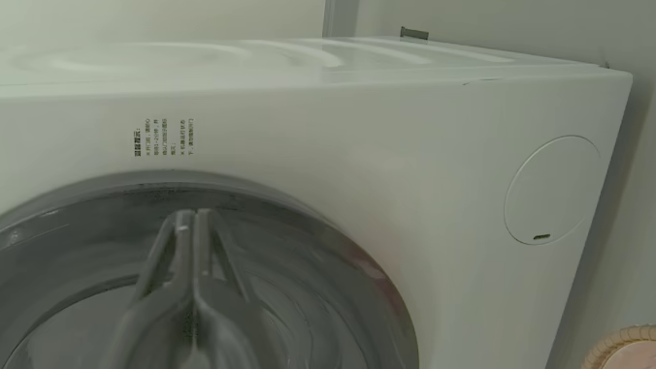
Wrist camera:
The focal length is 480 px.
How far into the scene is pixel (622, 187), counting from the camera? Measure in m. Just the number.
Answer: 0.570
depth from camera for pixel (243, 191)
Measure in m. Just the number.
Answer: 0.387
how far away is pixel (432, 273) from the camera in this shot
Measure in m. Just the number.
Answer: 0.516
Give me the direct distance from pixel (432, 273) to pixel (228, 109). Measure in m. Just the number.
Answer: 0.271
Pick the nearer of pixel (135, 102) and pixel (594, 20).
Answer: pixel (135, 102)
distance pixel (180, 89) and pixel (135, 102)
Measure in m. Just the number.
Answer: 0.038
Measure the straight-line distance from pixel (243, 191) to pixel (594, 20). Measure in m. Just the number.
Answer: 0.448
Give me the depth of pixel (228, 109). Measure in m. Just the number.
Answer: 0.387
